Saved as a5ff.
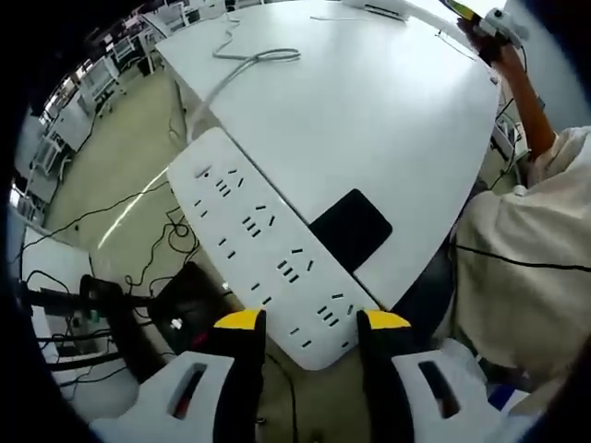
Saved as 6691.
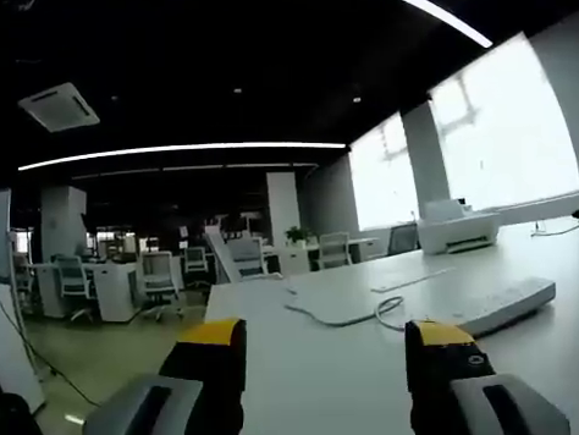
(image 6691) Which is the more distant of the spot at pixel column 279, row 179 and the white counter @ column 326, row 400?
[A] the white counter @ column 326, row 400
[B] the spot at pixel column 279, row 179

B

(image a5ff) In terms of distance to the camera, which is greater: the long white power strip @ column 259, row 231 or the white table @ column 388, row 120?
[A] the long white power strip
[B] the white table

B

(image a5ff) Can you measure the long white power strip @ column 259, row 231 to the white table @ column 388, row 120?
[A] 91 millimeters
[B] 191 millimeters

B

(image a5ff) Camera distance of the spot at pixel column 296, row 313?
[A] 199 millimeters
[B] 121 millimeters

B

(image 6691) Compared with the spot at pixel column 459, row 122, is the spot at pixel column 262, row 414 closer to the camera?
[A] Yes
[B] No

A

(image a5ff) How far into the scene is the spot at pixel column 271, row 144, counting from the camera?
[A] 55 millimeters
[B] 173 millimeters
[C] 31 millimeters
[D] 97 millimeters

B

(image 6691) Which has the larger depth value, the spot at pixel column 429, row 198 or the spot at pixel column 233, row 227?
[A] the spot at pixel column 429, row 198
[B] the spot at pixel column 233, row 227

B

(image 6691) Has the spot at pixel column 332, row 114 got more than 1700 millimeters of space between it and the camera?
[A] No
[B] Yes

B

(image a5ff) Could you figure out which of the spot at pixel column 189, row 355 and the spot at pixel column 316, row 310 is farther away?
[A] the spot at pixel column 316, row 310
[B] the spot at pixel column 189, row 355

A

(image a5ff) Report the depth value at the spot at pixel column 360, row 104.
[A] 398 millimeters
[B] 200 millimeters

B

